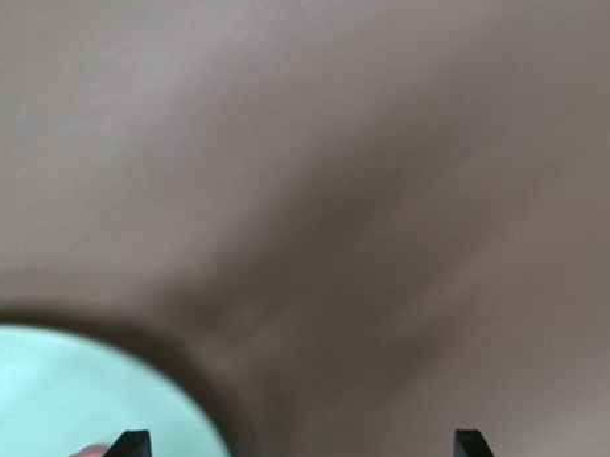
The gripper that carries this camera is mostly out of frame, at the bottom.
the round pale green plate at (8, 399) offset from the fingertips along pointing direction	6.3 centimeters
